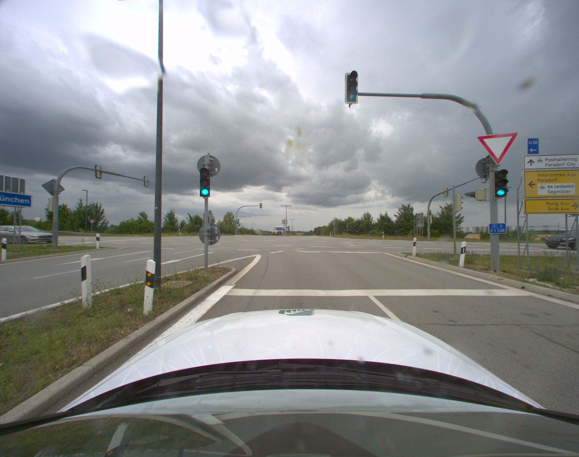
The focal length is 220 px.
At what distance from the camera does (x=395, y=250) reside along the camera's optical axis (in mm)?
14923

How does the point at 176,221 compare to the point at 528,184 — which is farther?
the point at 176,221

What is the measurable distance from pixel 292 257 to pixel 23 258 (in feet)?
41.0

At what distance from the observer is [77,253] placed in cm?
1231

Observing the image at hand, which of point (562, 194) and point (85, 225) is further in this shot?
point (85, 225)

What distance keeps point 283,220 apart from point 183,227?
21.1m

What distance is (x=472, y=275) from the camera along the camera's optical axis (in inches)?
266

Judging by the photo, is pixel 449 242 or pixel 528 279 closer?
pixel 528 279

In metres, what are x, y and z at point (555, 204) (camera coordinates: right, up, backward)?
(10.15, 0.89, -8.38)

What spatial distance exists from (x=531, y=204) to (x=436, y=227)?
105 feet

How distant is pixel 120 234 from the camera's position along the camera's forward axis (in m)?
37.9

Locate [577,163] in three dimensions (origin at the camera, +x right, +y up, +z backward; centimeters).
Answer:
(1095, 243, -834)

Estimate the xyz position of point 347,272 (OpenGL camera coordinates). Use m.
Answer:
(1.85, -1.56, -7.48)

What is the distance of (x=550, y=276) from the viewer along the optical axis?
6004 millimetres

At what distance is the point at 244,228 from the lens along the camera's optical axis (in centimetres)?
5964

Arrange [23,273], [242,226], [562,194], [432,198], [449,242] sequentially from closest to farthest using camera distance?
[23,273]
[562,194]
[449,242]
[432,198]
[242,226]

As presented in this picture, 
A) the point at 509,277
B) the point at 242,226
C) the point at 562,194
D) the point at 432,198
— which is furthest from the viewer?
the point at 242,226

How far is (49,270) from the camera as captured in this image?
7.99m

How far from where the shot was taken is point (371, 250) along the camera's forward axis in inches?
575

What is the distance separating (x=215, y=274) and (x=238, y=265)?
230cm

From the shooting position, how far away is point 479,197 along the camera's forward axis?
305 inches

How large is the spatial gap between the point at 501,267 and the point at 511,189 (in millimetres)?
3116

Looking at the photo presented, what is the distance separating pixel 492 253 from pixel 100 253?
23642 millimetres
